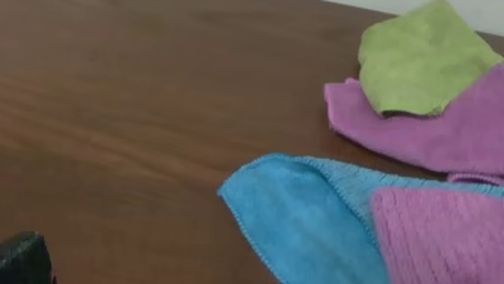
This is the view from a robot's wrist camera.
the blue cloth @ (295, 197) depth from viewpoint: 32.4 cm
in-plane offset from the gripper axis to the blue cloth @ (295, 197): Right: 0.9 cm / down: 12.8 cm
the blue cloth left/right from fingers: Right: 0.9 cm
